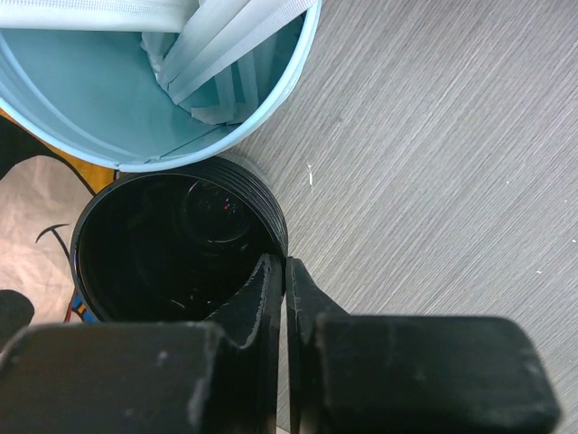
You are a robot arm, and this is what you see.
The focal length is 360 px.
farther from camera (point x=325, y=215 vs point x=19, y=99) = point x=325, y=215
point x=388, y=269 range from camera (cm) = 28.8
lens-to-point x=481, y=131 distance (cm) = 25.0
point x=325, y=215 distance from point x=175, y=318 (cm) = 13.6
camera-to-point x=175, y=318 distance (cm) = 18.3
point x=57, y=86 z distance from camera (cm) = 12.2
point x=267, y=146 range from camera (cm) = 25.6
